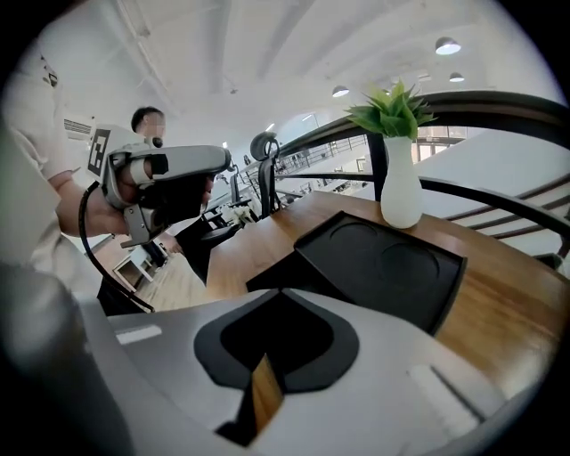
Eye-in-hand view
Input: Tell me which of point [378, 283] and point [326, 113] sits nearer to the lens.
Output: point [378, 283]
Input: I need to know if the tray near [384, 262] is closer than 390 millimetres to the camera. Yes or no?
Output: yes
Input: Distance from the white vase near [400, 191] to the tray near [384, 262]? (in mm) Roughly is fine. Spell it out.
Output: one hundred sixty-nine millimetres
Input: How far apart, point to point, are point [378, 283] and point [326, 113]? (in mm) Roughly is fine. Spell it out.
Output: five thousand seven hundred fifty-eight millimetres
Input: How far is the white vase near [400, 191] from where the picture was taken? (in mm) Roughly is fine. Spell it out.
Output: two hundred twenty-seven millimetres
